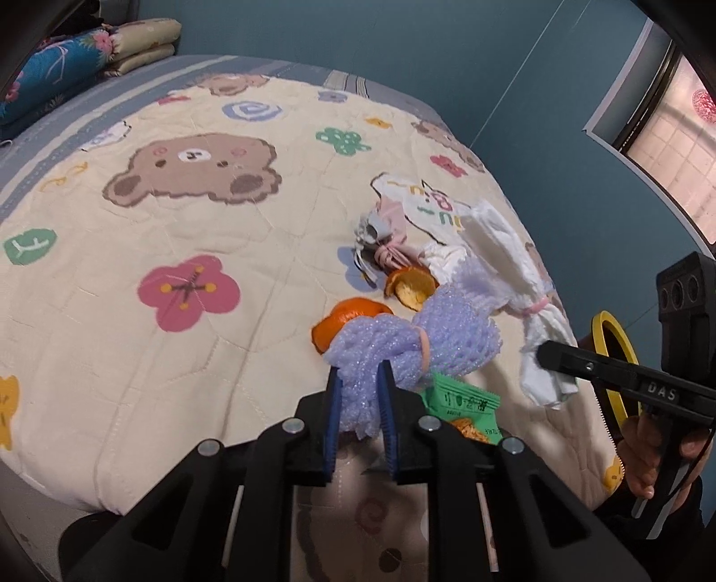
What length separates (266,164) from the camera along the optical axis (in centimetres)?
30.9

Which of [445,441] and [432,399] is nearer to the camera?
[445,441]

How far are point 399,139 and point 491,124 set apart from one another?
4.380ft

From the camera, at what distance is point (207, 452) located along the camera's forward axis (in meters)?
0.064

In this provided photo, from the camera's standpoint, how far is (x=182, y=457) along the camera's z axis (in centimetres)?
11.3

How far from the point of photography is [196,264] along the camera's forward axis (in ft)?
0.652

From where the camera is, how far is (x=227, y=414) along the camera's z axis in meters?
0.141

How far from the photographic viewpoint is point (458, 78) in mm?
1137

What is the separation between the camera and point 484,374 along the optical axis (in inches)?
8.97

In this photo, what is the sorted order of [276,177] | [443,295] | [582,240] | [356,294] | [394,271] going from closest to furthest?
[443,295] < [356,294] < [394,271] < [276,177] < [582,240]

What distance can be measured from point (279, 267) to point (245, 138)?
0.855ft

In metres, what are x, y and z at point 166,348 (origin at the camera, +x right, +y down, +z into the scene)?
(-0.125, 0.029, 0.146)

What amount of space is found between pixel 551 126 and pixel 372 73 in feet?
3.382

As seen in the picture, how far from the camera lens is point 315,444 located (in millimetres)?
74

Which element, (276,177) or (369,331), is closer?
(369,331)

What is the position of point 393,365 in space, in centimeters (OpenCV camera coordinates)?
(1.6, 2.8, 12.4)

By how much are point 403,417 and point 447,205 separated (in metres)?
0.377
